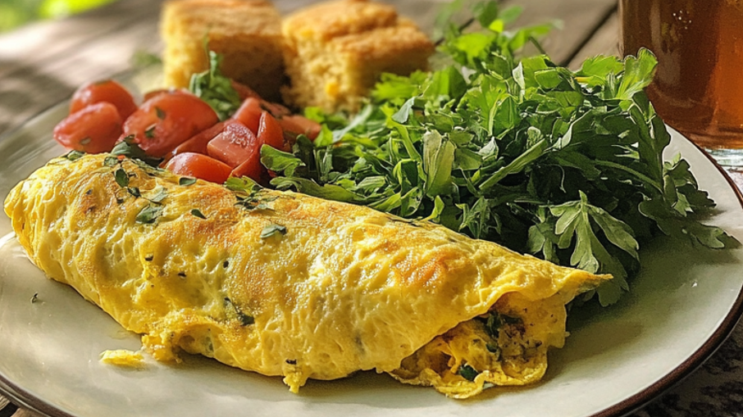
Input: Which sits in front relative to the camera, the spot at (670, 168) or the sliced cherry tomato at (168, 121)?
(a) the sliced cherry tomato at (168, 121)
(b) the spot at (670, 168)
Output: (b)
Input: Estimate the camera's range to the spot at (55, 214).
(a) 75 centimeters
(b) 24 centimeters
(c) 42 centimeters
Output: (c)
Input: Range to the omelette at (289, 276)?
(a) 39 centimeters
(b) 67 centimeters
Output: (a)
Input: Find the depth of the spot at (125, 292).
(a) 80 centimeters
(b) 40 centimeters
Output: (b)
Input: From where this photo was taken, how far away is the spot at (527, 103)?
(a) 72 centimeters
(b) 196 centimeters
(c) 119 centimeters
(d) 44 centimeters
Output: (d)
